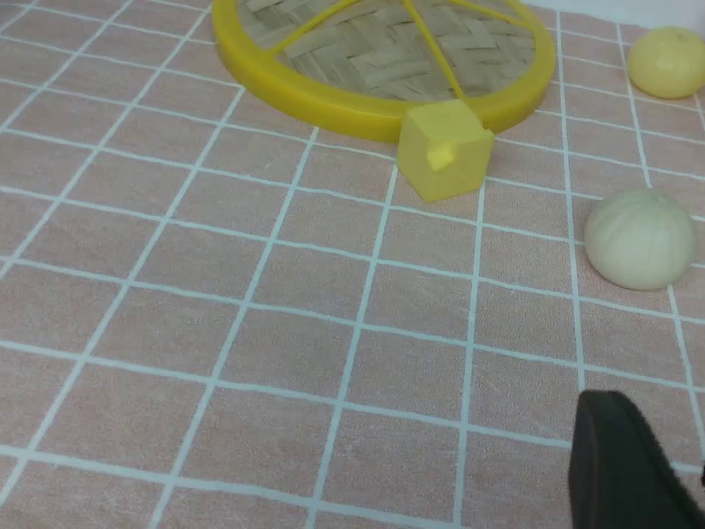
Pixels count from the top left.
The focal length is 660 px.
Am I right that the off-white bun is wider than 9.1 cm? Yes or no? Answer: no
